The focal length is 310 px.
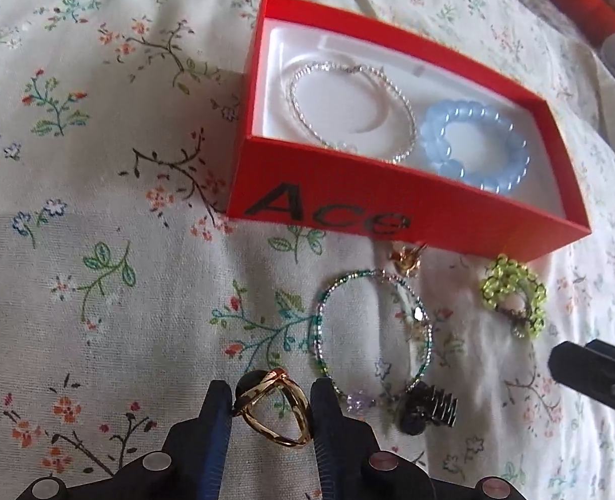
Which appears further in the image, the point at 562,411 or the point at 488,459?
the point at 562,411

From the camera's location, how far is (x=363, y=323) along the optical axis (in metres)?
0.16

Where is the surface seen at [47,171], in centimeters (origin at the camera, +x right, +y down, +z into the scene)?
(-11.0, -3.7, 12.8)

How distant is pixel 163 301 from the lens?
0.13 meters

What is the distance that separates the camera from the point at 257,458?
0.403ft

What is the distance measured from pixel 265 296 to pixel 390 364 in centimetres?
6.5

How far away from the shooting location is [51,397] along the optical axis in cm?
10.3

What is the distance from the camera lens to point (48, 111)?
5.45 inches

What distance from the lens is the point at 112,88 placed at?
0.504 feet

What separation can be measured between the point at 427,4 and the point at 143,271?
0.41 meters

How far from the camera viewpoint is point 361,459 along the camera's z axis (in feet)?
0.24

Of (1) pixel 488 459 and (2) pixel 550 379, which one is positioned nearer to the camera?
(1) pixel 488 459

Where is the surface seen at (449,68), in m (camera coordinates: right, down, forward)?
(0.080, -0.102, 0.178)

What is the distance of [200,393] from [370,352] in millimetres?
75

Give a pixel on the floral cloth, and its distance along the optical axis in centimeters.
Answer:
(22, 252), 11.4 centimeters

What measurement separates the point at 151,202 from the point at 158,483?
0.11m

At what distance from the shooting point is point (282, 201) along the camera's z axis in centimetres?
14.6

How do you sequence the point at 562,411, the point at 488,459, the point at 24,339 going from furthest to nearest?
the point at 562,411, the point at 488,459, the point at 24,339
